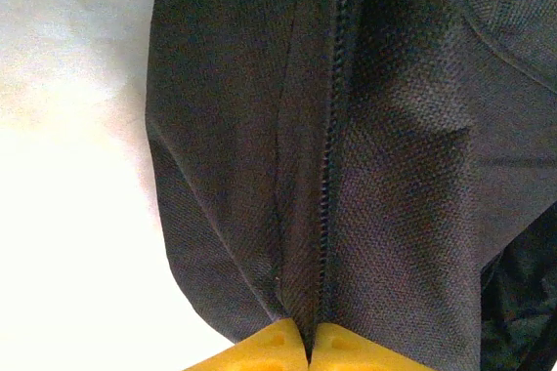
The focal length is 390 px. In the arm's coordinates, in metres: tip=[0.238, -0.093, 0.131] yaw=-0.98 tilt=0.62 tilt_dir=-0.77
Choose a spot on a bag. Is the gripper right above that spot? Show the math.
Bag: pixel (387, 151)
Where the gripper would land: (198, 236)
Offset right in the picture ≈ 0.024 m
Offset up in the picture ≈ 0.045 m
Picture right, in the arm's axes = (cos(yaw), sin(yaw)) = (cos(-0.98), sin(-0.98)) = (0.557, -0.830)
Picture up, in the arm's axes = (-sin(yaw), cos(yaw)) = (0.830, 0.557)
Move = offset right × picture right + offset up × picture up = 0.024 × (0.557, -0.830) + 0.045 × (0.830, 0.557) = (0.051, 0.005) m
Goal = tip + move = (0.238, -0.093) + (0.051, 0.005) = (0.289, -0.088) m
Distance to move = √(0.051² + 0.005²) = 0.051 m
Lined up (within 0.02 m)? 0.051 ≥ 0.02, so no
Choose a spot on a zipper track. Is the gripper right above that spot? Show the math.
Zipper track: pixel (337, 90)
Where the gripper would land: (198, 236)
Offset right in the picture ≈ 0.003 m
Offset up in the picture ≈ 0.060 m
Picture right, in the arm's axes = (cos(yaw), sin(yaw)) = (cos(-0.98), sin(-0.98)) = (0.557, -0.830)
Picture up, in the arm's axes = (-sin(yaw), cos(yaw)) = (0.830, 0.557)
Move = offset right × picture right + offset up × picture up = 0.003 × (0.557, -0.830) + 0.060 × (0.830, 0.557) = (0.051, 0.031) m
Goal = tip + move = (0.238, -0.093) + (0.051, 0.031) = (0.289, -0.062) m
Distance to move = √(0.051² + 0.031²) = 0.060 m
Lined up (within 0.02 m)? 0.060 ≥ 0.02, so no
